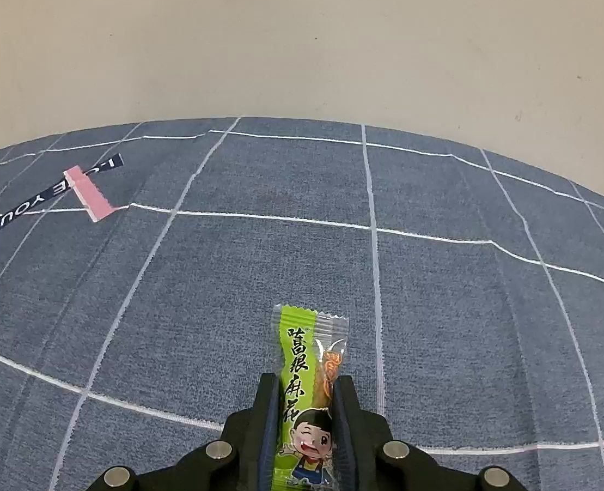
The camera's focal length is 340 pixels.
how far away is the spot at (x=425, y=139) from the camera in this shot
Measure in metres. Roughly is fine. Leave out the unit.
0.31

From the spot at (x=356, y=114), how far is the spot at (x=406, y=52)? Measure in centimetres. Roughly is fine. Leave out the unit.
8

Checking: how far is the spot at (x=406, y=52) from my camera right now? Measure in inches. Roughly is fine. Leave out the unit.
11

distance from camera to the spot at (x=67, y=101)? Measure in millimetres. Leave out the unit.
328

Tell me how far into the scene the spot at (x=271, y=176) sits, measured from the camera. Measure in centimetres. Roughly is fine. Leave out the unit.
24

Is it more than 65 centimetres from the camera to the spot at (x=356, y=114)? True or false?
False.

